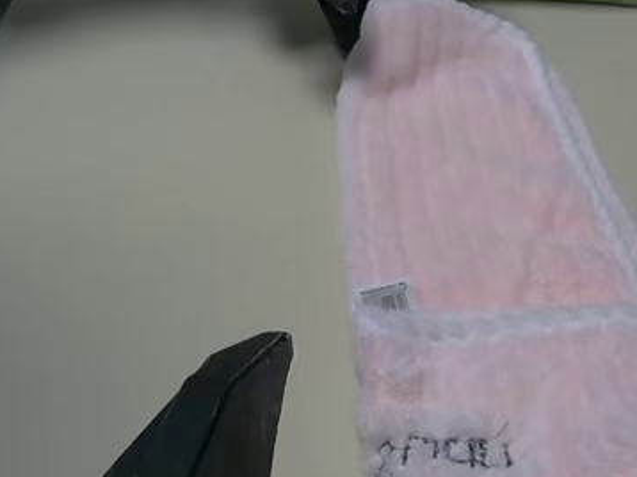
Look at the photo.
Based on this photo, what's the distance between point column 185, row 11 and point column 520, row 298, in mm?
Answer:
274
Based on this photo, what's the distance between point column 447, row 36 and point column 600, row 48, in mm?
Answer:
109
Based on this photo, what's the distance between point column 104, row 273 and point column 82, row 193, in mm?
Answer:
49
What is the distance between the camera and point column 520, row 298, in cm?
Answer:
24.3
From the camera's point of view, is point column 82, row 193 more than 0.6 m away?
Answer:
No
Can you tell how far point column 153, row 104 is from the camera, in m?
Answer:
0.346
